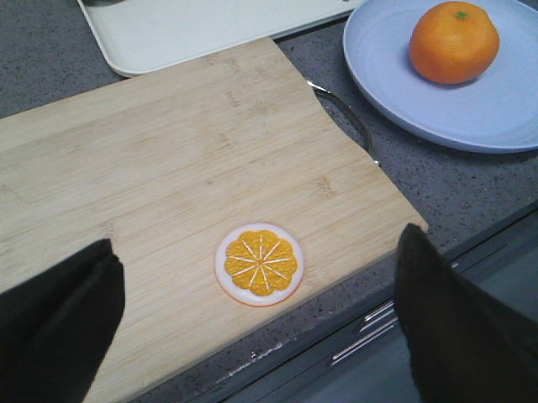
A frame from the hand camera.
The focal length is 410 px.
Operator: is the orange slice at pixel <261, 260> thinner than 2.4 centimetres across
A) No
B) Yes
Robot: A
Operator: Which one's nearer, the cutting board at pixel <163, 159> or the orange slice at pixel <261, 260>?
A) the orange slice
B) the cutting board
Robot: A
